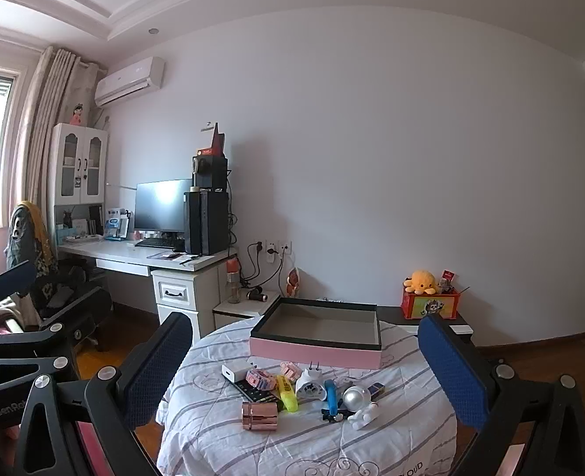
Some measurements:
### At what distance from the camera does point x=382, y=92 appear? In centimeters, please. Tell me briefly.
The camera is 149 cm from point x=382, y=92.

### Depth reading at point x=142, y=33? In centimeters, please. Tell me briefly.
Roughly 159 cm.

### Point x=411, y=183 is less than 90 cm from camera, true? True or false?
false

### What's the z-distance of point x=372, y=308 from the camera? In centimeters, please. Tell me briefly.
It's roughly 71 cm from the lens.

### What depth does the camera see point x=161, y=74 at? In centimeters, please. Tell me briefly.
I'd say 182 cm.

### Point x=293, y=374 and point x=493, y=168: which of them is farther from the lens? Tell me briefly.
Point x=493, y=168, I'd say.

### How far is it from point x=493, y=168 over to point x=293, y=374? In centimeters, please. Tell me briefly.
That's roughly 175 cm.

